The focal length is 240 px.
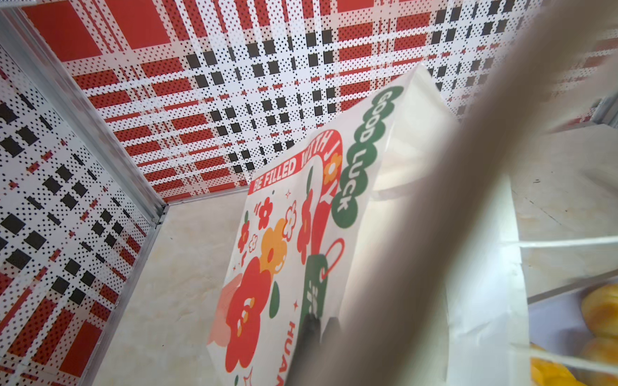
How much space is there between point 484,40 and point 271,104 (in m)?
0.465

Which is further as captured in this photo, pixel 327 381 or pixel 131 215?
pixel 131 215

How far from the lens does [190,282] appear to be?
0.433 meters

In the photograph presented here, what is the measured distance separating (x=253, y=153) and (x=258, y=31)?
248mm

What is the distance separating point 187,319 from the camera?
38.5 centimetres

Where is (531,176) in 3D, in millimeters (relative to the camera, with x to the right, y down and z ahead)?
(481, -33, 488)

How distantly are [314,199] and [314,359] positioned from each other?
6.3cm

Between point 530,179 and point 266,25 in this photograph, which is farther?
point 530,179

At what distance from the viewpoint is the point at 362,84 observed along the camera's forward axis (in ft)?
1.700

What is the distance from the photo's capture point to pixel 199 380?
323mm

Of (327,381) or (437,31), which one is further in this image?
(437,31)

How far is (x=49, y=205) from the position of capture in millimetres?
395

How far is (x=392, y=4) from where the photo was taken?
16.51 inches

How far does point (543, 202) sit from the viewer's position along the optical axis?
439 mm

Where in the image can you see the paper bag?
(280,247)

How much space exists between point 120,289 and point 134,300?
0.111 m

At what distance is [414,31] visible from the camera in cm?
45.4

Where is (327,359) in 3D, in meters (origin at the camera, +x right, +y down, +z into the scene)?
(0.005, 0.045, 0.069)
